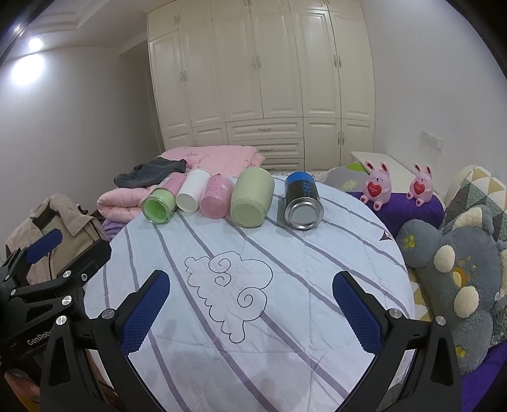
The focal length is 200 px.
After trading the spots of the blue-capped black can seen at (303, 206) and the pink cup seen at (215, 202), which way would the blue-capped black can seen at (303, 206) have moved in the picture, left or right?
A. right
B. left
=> B.
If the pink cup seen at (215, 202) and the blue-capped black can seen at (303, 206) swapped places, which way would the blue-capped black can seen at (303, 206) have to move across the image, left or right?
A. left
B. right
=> A.
